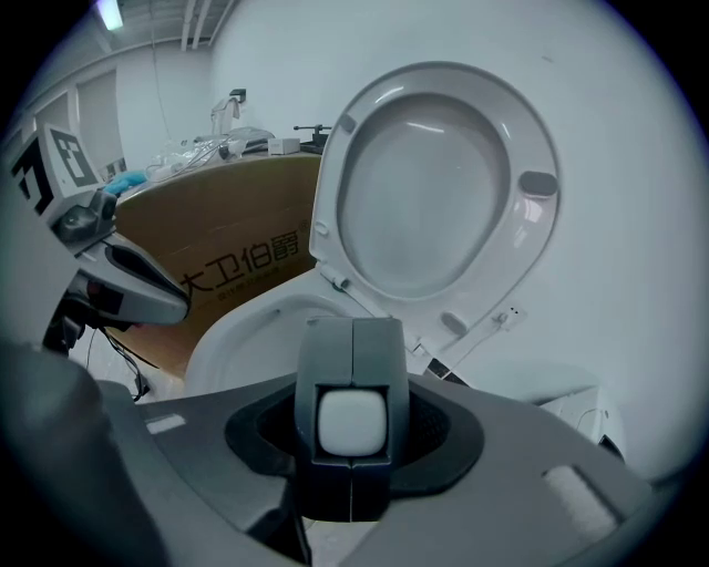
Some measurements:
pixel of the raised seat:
(443, 187)
